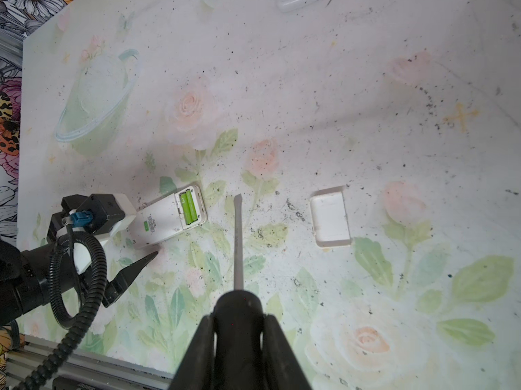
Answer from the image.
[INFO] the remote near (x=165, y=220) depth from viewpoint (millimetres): 344
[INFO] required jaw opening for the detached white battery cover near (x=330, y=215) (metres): 0.037
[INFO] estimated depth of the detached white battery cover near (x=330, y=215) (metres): 0.261
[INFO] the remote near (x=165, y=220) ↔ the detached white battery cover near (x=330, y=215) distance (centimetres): 22.9
